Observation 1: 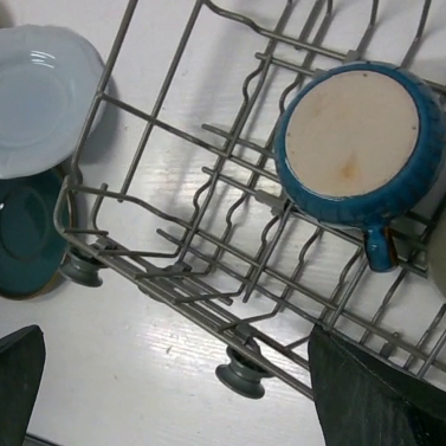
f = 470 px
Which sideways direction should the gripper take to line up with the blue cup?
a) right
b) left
a) right

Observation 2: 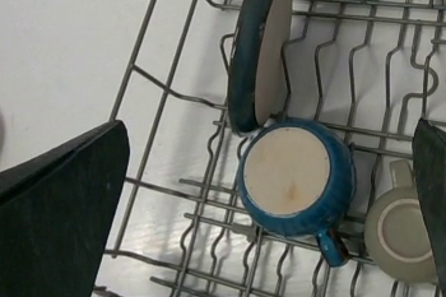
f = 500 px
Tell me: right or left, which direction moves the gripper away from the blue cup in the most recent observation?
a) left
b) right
a) left

